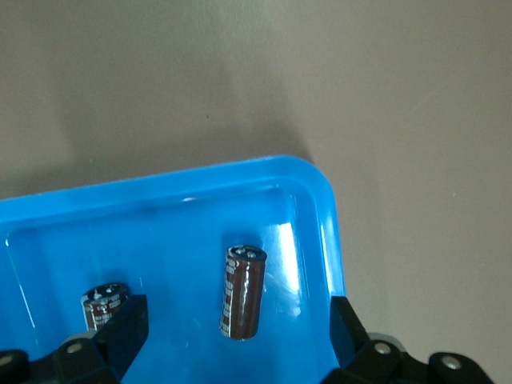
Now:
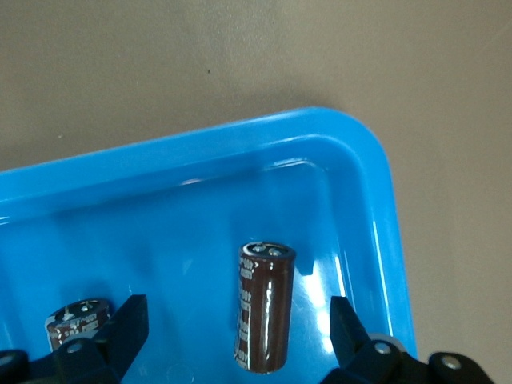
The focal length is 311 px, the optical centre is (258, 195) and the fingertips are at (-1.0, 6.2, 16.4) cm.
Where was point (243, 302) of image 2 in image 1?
[227, 289]
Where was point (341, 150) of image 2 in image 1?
[301, 187]
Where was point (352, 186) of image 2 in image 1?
[309, 211]
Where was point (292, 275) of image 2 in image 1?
[263, 271]
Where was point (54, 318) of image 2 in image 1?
[87, 297]
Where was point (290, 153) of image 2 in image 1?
[266, 183]
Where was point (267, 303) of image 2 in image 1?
[244, 291]
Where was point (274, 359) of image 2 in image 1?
[248, 330]
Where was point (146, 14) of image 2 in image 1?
[161, 71]
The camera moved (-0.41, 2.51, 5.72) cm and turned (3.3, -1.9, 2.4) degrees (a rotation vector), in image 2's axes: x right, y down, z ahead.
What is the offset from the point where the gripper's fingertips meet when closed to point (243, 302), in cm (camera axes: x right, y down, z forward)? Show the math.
Same point in image 1: (227, 289)
Lens distortion: small
Corrected for the turn = (227, 289) rotated by (-3.3, 1.9, -2.4) degrees = (241, 310)
Parallax in y = 310 − 302 = 8 px, too small to triangulate
Depth ≈ 15.6 cm
Right of the camera = (x − centre x) × depth ÷ focal length = (243 − 258) × 15.6 ÷ 311 = -0.8 cm
Down from the camera = (y − centre y) × depth ÷ focal length = (302 − 195) × 15.6 ÷ 311 = 5.4 cm
Offset = (right, down, depth) − fingertips = (-0.8, 5.4, 15.6) − (-1.0, 6.2, 16.4) = (0.2, -0.8, -0.8) cm
Between the fingers? yes
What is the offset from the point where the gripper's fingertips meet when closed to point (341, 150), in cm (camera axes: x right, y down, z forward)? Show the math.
Same point in image 1: (301, 187)
Lens distortion: small
Corrected for the turn = (301, 187) rotated by (-3.3, 1.9, -2.4) degrees = (312, 203)
Parallax in y = 203 − 150 = 53 px
Pixels from centre = 203 − 195 = 8 px
Depth = (focal length × move down − pixels from centre × move ahead) ÷ parallax = (311 × 2.51 − 8 × 5.72) ÷ 53 = (780.61 − 45.76) ÷ 53 = 734.85 ÷ 53 = 13.9 cm
Right of the camera = (x − centre x) × depth ÷ focal length = (341 − 258) × 13.9 ÷ 311 = 3.7 cm
Down from the camera = (y − centre y) × depth ÷ focal length = (150 − 195) × 13.9 ÷ 311 = -2.0 cm
Offset = (right, down, depth) − fingertips = (3.7, -2.0, 13.9) − (-1.0, 6.2, 16.4) = (4.7, -8.2, -2.5) cm
Between the fingers? no
